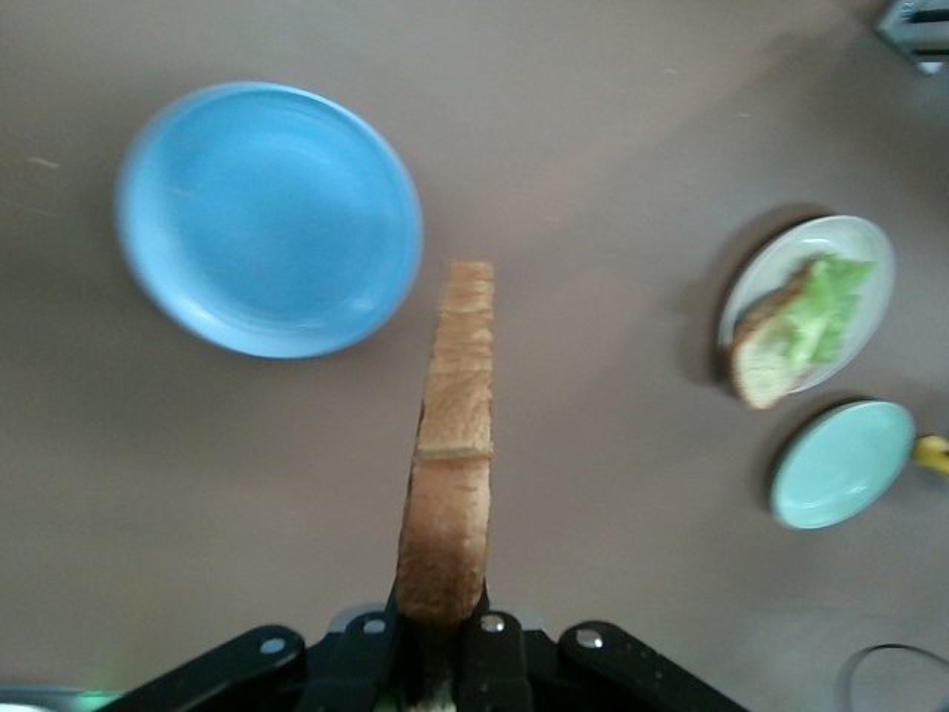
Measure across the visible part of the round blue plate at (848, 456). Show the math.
Actual size: about 20.4 cm
Opposite edges: (782, 521), (898, 404)
Size in the image = sqrt((898 - 782)^2 + (521 - 404)^2) = 165 px
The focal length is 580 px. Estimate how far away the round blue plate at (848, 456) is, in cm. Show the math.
Distance from the camera = focal length * actual size / size in the image = 580 * 20.4 / 165 = 71.7 cm
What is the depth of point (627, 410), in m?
0.616
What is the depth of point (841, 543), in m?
0.855
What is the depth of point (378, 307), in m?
0.466
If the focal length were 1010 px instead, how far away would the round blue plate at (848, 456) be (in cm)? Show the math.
Distance from the camera = focal length * actual size / size in the image = 1010 * 20.4 / 165 = 124.9 cm
